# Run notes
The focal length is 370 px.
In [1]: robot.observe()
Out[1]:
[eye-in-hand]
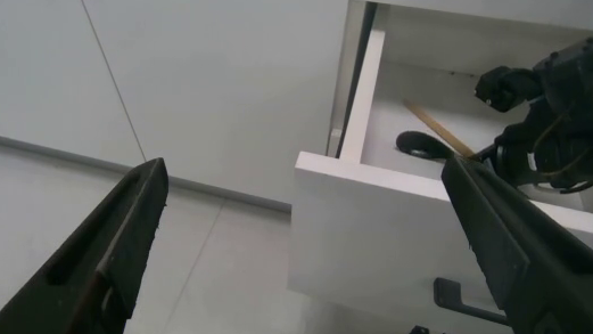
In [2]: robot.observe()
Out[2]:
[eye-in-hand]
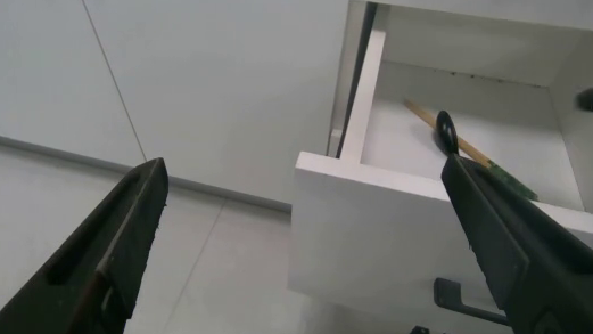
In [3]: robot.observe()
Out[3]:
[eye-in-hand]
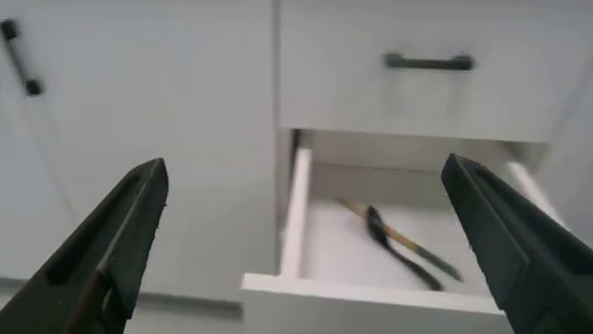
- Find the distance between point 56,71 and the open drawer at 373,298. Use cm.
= 52.3
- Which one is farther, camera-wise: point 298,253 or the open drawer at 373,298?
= point 298,253
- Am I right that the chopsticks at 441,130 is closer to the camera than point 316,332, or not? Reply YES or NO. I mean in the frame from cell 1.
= YES
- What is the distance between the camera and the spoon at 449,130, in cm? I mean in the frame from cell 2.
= 53.9
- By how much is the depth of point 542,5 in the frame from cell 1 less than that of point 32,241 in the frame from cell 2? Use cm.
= 36.5
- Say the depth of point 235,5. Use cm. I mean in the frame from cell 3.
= 46.1
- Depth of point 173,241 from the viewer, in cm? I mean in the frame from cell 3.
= 70.2
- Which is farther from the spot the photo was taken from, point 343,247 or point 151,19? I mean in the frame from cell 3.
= point 343,247
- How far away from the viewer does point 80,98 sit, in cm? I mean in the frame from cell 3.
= 54.4
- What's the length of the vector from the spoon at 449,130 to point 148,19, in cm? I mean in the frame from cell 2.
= 46.4
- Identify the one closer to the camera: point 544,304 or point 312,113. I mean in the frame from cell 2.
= point 544,304
